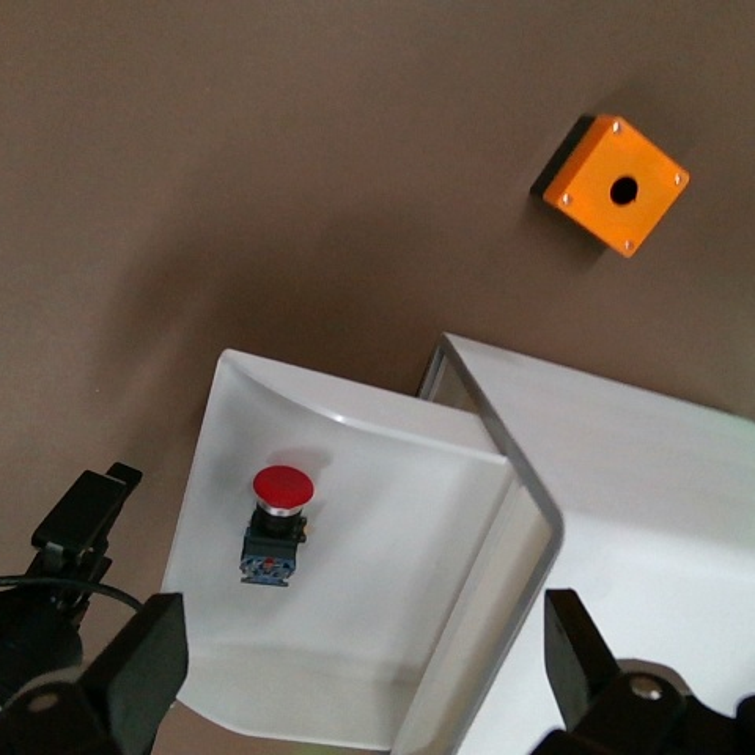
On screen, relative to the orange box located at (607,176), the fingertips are lower.
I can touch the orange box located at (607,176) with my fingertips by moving 16.1 centimetres to the right, 17.5 centimetres up and 30.1 centimetres forward.
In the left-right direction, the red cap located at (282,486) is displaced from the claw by 6.8 centimetres to the left.
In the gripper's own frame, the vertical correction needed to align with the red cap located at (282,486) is 3.8 centimetres down.
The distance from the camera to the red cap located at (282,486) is 40.0 centimetres.
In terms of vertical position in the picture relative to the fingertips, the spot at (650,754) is further down.
